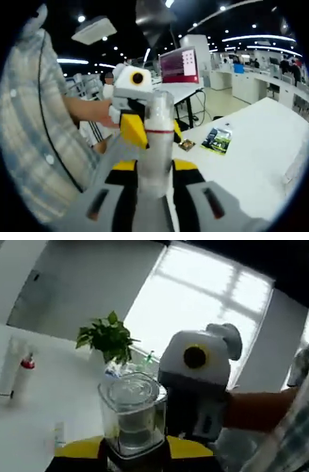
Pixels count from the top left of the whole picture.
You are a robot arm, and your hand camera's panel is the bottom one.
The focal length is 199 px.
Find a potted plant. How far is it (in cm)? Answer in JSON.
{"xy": [106, 338], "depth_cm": 121.9}
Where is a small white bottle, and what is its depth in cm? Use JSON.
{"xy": [58, 433], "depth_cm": 45.0}
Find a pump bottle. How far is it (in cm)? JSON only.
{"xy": [131, 433], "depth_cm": 9.3}
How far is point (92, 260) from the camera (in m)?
3.075
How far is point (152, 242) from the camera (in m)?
2.844
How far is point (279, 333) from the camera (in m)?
2.194
